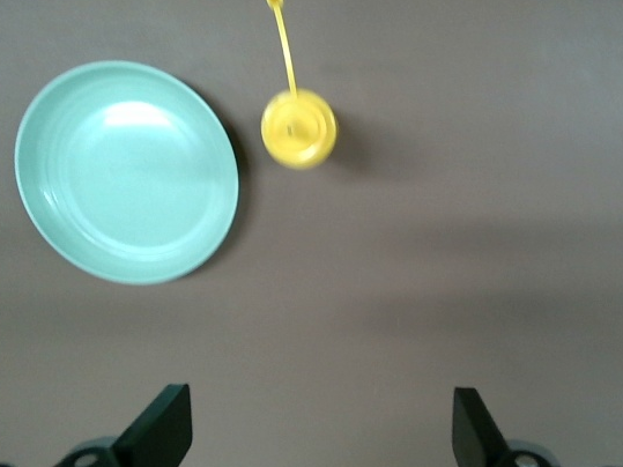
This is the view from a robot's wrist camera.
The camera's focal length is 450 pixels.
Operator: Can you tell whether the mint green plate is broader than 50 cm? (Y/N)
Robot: N.
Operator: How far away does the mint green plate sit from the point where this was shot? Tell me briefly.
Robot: Looking through the camera, the mint green plate is about 42.2 cm away.
